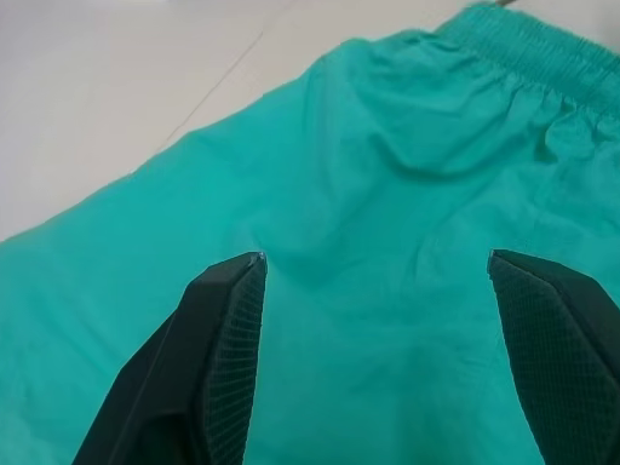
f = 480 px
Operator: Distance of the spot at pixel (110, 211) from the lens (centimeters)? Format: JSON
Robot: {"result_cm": 24.2}
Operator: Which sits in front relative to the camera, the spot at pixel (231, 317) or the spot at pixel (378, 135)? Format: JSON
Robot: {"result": "spot at pixel (231, 317)"}
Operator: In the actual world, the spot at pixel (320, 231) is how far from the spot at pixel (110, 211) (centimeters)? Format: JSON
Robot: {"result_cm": 11.1}
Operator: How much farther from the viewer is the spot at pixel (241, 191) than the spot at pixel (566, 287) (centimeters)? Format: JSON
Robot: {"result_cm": 15.7}
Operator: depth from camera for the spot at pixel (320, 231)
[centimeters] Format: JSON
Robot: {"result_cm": 20.2}
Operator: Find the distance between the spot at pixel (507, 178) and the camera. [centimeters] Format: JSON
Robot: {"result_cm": 20.3}
